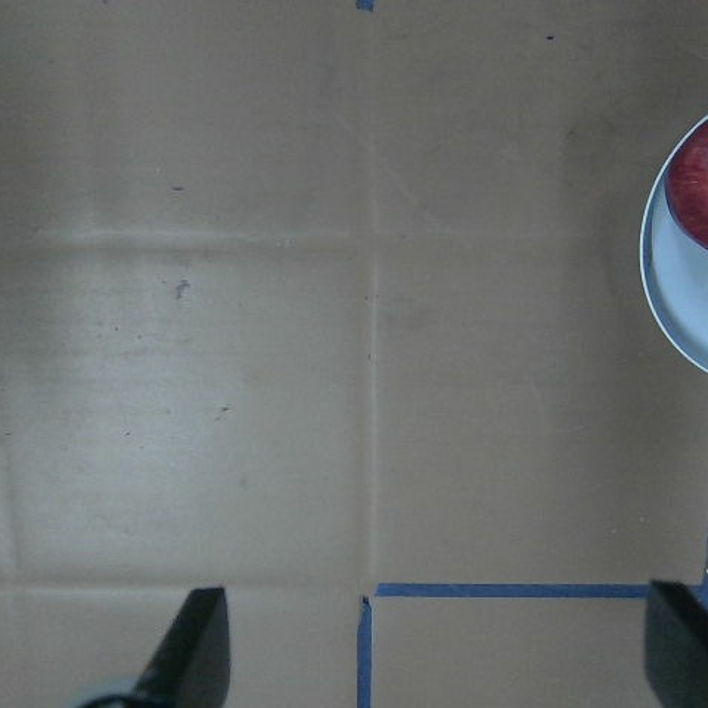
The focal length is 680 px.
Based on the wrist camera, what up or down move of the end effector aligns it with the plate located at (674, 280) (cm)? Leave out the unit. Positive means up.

+7.9

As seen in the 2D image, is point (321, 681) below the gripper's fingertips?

yes

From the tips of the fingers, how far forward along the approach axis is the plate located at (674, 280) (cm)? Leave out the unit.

26.6

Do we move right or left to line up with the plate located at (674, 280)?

right

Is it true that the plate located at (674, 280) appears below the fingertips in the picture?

no

